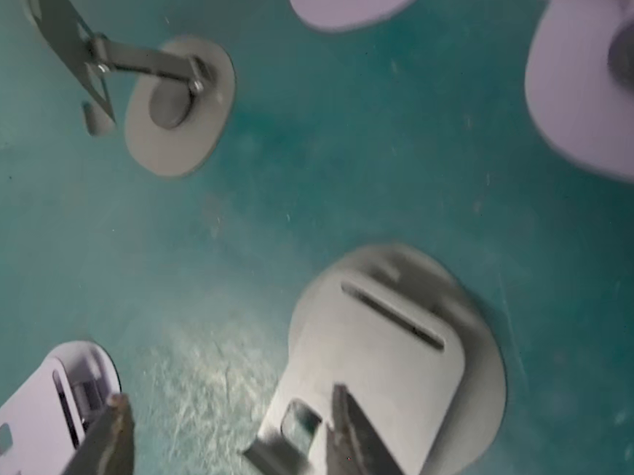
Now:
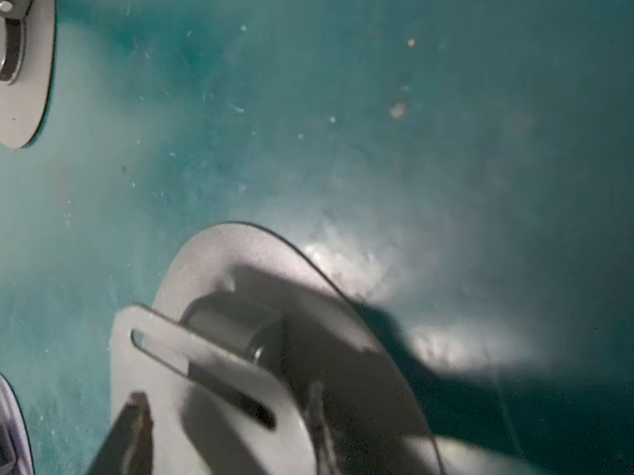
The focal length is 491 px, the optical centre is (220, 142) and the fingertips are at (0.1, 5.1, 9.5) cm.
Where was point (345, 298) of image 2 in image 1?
[470, 296]
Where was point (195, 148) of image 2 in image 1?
[346, 204]
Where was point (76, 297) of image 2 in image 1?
[213, 284]
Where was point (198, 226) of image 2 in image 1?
[353, 245]
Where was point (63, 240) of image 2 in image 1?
[207, 243]
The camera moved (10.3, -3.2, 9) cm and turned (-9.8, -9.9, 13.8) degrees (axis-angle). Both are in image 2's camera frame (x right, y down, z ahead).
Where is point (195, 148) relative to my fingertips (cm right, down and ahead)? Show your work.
In image 1: (346, 204)
Lens distortion: small
With the camera's turn undone = (346, 204) rotated by (9.8, 9.9, -13.8) degrees = (442, 77)
Disparity in x = 442 - 195 = 247 px
Pixels from centre = 442 - 220 = 222 px
Depth = (focal length * move right - pixels from centre * move ahead) / disparity = (491 * 10.3 - 222 * 9) / 247 = (5057.3 - 1998) / 247 = 3059.3 / 247 = 12.4 cm
Right of the camera = (x - centre x) * depth / focal length = (195 - 220) * 12.4 / 491 = -0.6 cm
Down from the camera = (y - centre y) * depth / focal length = (148 - 142) * 12.4 / 491 = 0.2 cm
From the fingertips = (right, down, depth) - fingertips = (-0.6, 0.2, 12.4) - (0.1, 5.1, 9.5) = (-0.7, -4.9, 2.9) cm
Between the fingers? no
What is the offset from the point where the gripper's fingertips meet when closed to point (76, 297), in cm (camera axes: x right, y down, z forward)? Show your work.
In image 1: (213, 284)
Lens distortion: small
With the camera's turn undone = (213, 284) rotated by (9.8, 9.9, -13.8) degrees = (320, 186)
Disparity in x = 320 - 76 = 244 px
Pixels from centre = 320 - 220 = 100 px
Depth = (focal length * move right - pixels from centre * move ahead) / disparity = (491 * 10.3 - 100 * 9) / 244 = (5057.3 - 900) / 244 = 4157.3 / 244 = 17.0 cm
Right of the camera: about -5.0 cm
Down from the camera: about 5.0 cm
From the fingertips = (right, down, depth) - fingertips = (-5.0, 5.0, 17.0) - (0.1, 5.1, 9.5) = (-5.1, -0.1, 7.5) cm
Between the fingers? no
